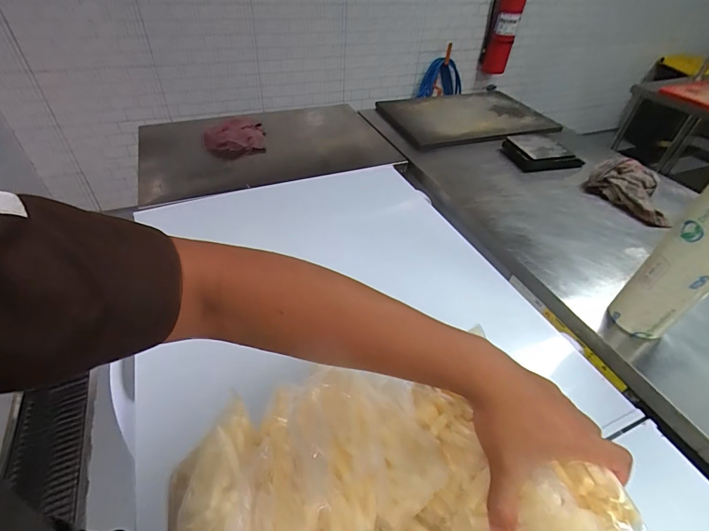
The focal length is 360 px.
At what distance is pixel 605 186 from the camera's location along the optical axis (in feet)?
3.295

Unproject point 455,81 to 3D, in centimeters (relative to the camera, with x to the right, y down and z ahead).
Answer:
(66.3, -121.2, 237.4)

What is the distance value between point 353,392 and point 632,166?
3.572ft

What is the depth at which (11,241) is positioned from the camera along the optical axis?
185mm

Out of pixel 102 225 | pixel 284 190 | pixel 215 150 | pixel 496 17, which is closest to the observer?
pixel 102 225

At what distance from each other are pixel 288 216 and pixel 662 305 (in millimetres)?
843

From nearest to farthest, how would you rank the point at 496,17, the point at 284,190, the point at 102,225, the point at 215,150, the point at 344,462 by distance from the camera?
the point at 102,225, the point at 344,462, the point at 284,190, the point at 215,150, the point at 496,17

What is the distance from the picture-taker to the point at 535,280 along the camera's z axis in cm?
77.1

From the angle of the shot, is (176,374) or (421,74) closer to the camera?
(176,374)

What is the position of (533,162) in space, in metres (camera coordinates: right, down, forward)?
(0.539, -0.309, 1.088)

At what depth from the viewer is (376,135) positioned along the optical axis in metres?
1.412

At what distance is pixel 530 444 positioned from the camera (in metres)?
0.272

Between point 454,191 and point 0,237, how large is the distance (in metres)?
0.976

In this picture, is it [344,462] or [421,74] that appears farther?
[421,74]

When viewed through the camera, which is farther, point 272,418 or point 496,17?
point 496,17

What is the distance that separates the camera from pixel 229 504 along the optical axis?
27.0 cm

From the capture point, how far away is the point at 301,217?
3.427 ft

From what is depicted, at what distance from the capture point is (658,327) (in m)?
0.634

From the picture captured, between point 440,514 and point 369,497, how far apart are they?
0.296 ft

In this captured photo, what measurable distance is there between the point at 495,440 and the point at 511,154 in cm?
107.5

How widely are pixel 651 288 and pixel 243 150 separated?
1.115 meters

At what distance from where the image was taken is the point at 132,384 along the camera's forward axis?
57.5cm

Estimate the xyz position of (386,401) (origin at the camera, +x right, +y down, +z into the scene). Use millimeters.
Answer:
(31, 133, 354)
